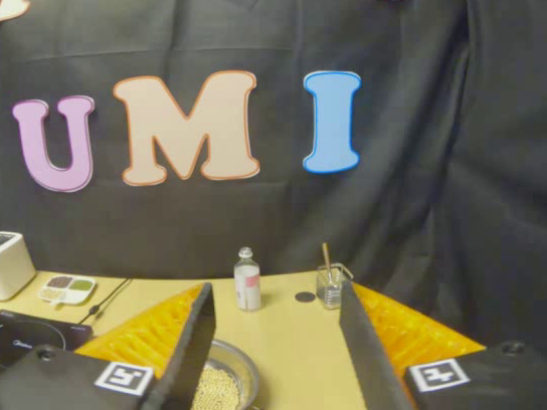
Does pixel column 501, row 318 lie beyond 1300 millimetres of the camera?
no
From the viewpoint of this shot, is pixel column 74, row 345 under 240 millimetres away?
no
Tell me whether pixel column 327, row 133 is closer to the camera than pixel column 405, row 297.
yes
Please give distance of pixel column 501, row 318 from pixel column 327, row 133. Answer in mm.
781
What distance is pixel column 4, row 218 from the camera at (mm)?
803
